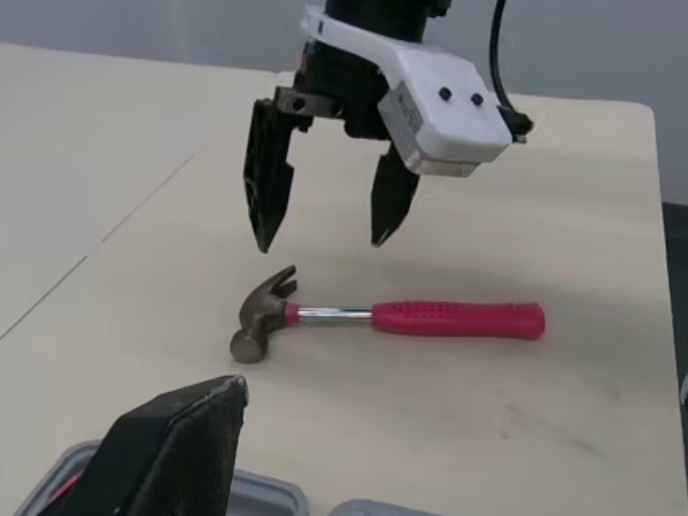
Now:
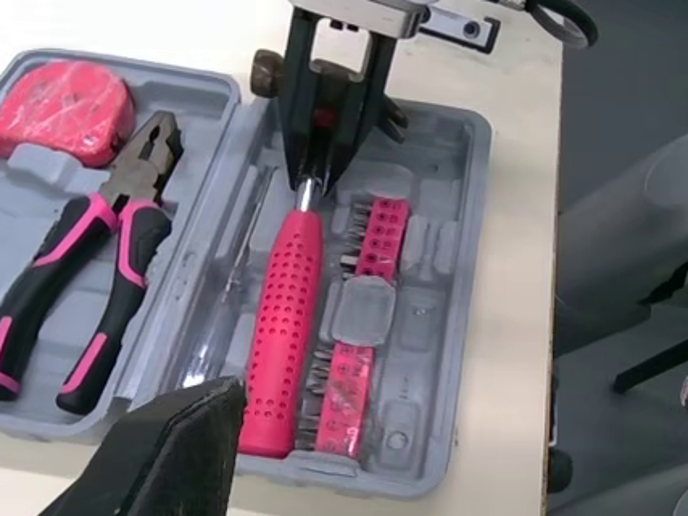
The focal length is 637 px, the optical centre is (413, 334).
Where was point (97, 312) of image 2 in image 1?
out of view
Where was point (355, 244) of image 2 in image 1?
out of view
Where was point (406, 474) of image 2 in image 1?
out of view
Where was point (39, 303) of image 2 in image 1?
out of view
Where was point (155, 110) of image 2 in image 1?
out of view
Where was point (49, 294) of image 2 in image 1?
out of view
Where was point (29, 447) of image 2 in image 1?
out of view
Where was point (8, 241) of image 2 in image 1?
out of view
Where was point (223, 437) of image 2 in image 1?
on the gripper
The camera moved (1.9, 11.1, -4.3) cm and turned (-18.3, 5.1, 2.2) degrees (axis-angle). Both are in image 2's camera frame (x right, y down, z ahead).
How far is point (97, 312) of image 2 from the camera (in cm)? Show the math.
Match in image 1: out of view, so can't triangulate
Estimated depth: about 26.1 cm
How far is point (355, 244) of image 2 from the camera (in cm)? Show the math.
Match in image 1: out of view, so can't triangulate
Estimated depth: about 28.5 cm
